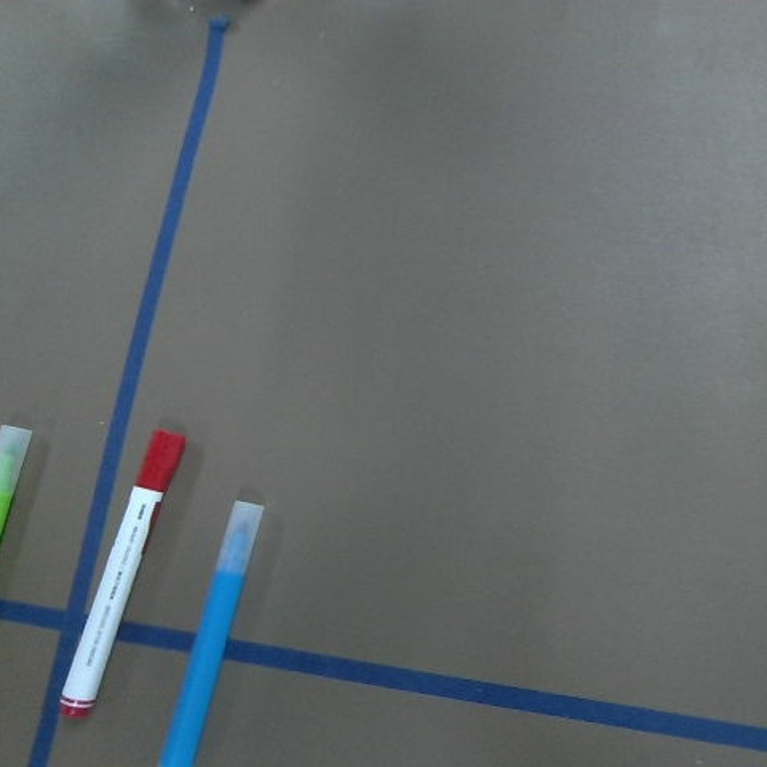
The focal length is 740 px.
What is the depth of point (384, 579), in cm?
37.1
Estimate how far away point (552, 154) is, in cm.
41.3
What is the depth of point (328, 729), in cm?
35.7
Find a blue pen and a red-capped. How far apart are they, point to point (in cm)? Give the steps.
Blue pen: at (229, 579), depth ~ 36.7 cm
Red-capped: at (165, 448), depth ~ 38.7 cm
Offset across the image ~ 7.5 cm
Depth offset = 38.7 - 36.7 = 2.0 cm
Straight-line distance = sqrt(offset across the image**2 + depth offset**2) = sqrt(7.5**2 + 2.0**2) = 7.8 cm
